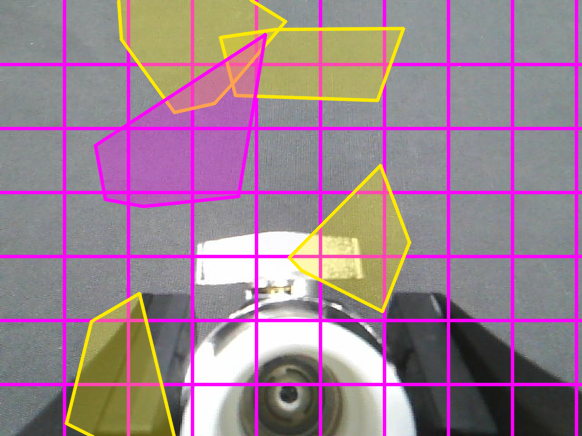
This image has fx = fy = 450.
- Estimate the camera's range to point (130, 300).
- Point (130, 300) sits about 0.362 m away.
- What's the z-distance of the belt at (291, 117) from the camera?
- Somewhere near 0.470 m.
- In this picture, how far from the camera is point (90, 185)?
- 0.422 m or so.
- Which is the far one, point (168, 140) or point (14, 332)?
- I think point (168, 140).
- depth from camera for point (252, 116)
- Its depth is about 0.470 m.
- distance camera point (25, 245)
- I'd say 0.385 m.
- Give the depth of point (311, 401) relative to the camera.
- Roughly 0.112 m from the viewpoint.
